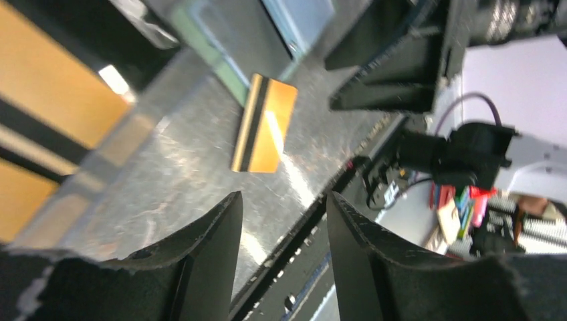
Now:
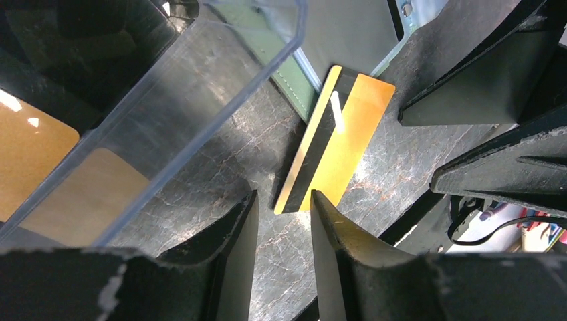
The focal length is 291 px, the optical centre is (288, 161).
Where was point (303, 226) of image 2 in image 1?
[255, 185]
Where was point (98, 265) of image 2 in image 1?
on the gripper
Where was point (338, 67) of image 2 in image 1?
[257, 75]
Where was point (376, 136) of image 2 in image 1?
[293, 123]
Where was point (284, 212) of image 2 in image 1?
[239, 170]
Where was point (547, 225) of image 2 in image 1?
[454, 206]
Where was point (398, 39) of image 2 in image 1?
[290, 60]
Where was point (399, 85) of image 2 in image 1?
[300, 89]
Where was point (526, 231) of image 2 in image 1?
[438, 212]
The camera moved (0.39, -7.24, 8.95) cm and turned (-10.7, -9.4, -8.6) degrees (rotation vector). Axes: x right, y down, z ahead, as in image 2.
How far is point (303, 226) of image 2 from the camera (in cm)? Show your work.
Same point in image 1: (255, 185)
Lens distortion: small
With the camera's turn undone = (255, 185) rotated by (10.7, 9.4, 8.6) degrees = (304, 129)
Parallax in y = 129 - 226 = -97 px
Pixels from centre = 129 - 161 = -32 px
Depth = (focal length · move down - pixels from centre · move ahead) / parallax = (291 · (-7.24) - (-32) · 8.95) / (-97) = (-2106.84 - (-286.4)) / (-97) = -1820.44 / (-97) = 18.8 cm
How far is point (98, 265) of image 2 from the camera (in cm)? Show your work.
Same point in image 1: it moves with the camera, so can't triangulate
Estimated depth ≈ 3.2 cm
